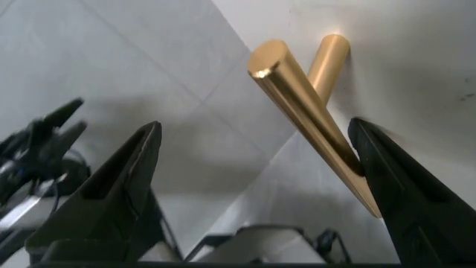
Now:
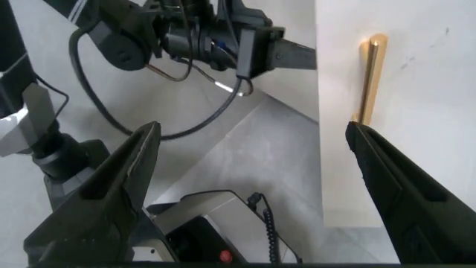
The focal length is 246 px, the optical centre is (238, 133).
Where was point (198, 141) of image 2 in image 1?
[238, 170]
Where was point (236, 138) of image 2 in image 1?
[283, 165]
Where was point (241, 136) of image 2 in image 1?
[288, 163]
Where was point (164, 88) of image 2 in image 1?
[183, 126]
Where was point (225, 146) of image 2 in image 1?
[270, 174]
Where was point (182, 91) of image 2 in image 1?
[206, 125]
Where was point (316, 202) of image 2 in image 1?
out of view
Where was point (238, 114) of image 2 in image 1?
[284, 135]
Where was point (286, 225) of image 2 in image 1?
out of view
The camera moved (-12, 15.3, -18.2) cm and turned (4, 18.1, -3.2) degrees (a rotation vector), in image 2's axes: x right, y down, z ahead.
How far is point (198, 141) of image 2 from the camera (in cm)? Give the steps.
In image 1: (238, 170)
Lens distortion: small
Without the rotation = (238, 170) rotated by (-4, -18.1, 3.2) degrees = (154, 188)
Shift in y = 188 - 141 = 47 px
Pixels from centre = 188 - 133 = 55 px
Depth = (focal length × move down - pixels from centre × move ahead) / shift = (246 × 15.3 - 55 × (-18.2)) / 47 = (3763.8 - (-1001)) / 47 = 4764.8 / 47 = 101.4 cm
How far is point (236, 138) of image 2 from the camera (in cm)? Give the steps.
In image 1: (283, 165)
Lens distortion: small
Without the rotation = (283, 165) rotated by (-4, -18.1, 3.2) degrees = (202, 183)
Shift in y = 183 - 138 = 45 px
Pixels from centre = 183 - 133 = 50 px
Depth = (focal length × move down - pixels from centre × move ahead) / shift = (246 × 15.3 - 50 × (-18.2)) / 45 = (3763.8 - (-910)) / 45 = 4673.8 / 45 = 103.9 cm
